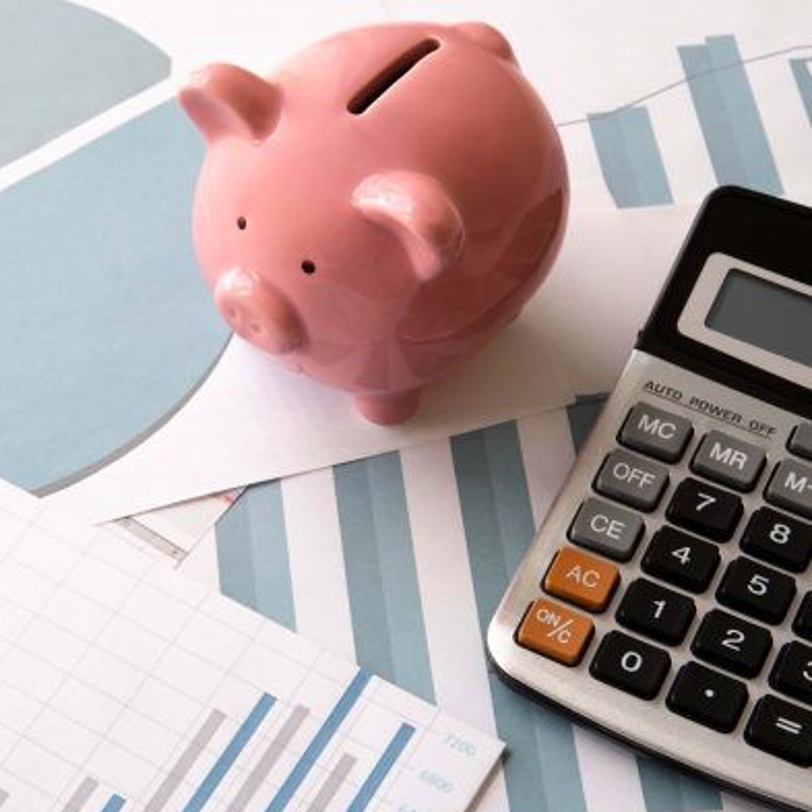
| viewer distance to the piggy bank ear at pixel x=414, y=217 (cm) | 52.0 |
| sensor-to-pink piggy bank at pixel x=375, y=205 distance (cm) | 52.7 |
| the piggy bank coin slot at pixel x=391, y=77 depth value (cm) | 54.6 |
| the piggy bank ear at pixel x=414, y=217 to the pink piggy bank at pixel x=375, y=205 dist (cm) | 1.1 |
